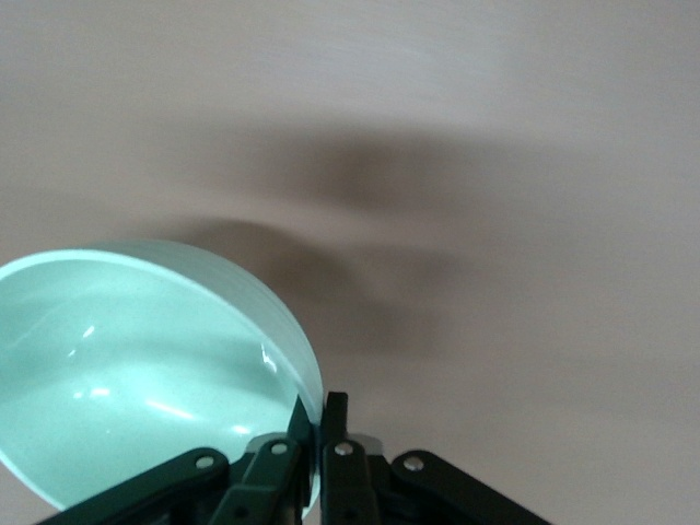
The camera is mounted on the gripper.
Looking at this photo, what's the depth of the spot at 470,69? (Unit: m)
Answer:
I'd say 0.180 m.
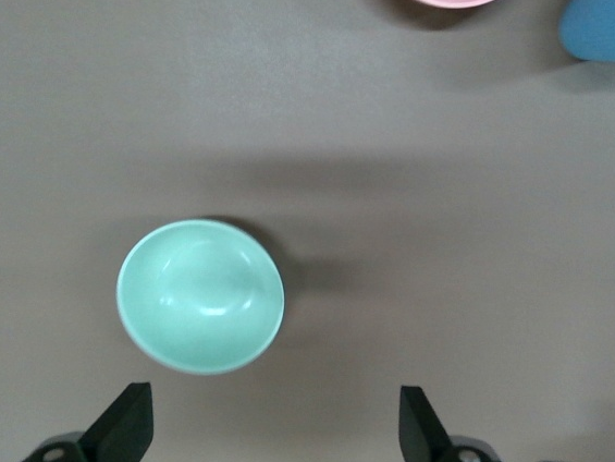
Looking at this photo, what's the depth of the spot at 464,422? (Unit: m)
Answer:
I'd say 0.440 m.
